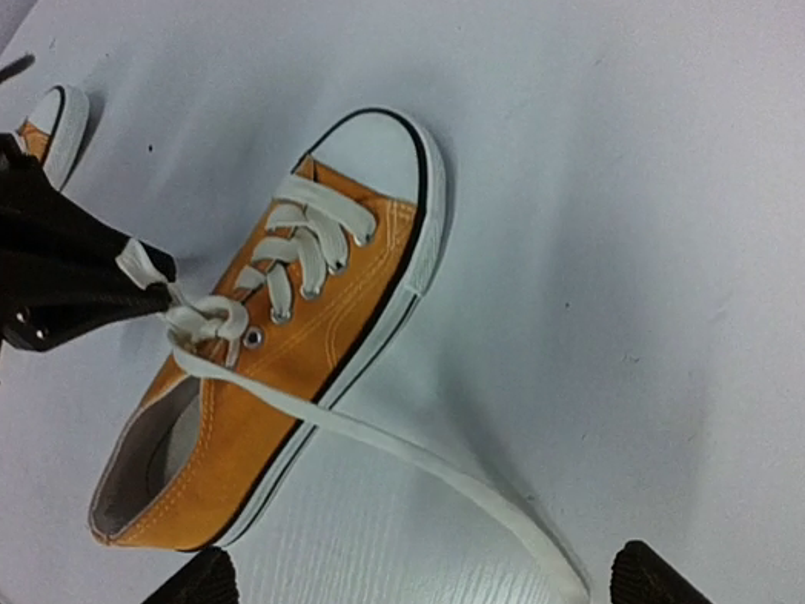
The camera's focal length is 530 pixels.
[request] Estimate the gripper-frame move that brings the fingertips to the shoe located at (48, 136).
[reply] I'd say 0.298m left, 0.061m up and 0.295m forward.
